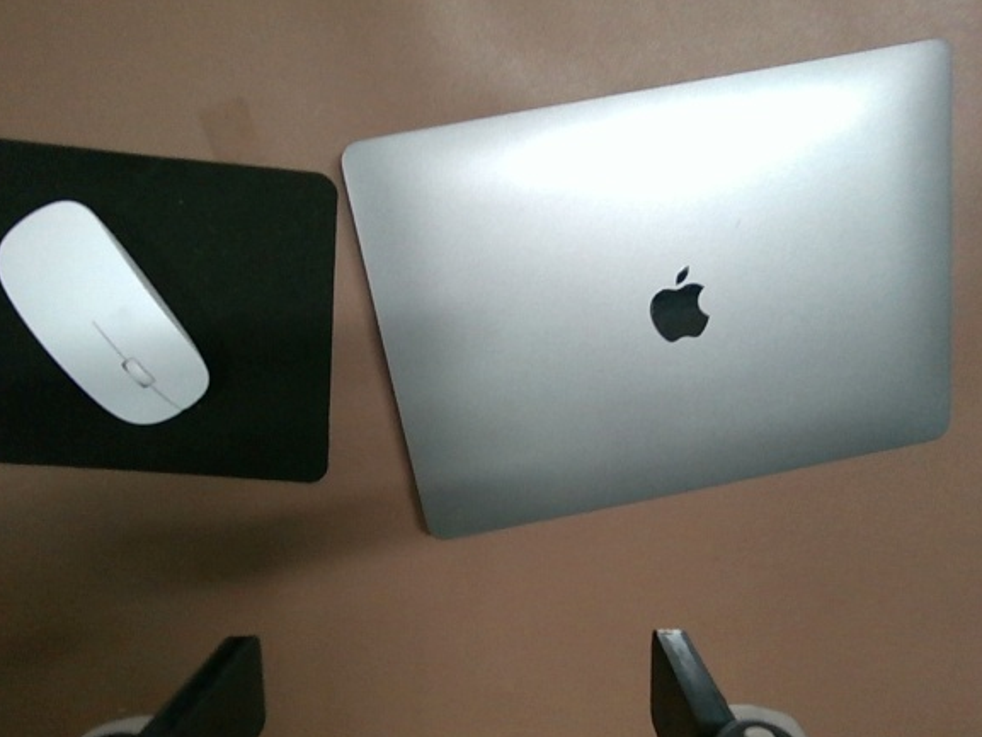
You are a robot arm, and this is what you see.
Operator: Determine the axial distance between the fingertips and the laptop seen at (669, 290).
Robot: ~19 centimeters
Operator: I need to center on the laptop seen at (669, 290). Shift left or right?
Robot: right
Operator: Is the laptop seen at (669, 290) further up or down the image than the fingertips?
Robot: up
